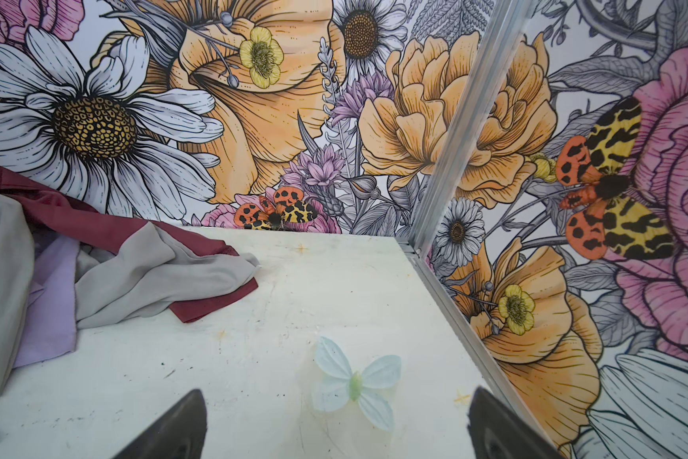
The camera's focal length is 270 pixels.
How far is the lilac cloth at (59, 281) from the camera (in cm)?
29.8
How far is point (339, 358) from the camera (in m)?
0.31
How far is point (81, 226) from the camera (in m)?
0.31
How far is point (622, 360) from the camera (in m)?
0.27
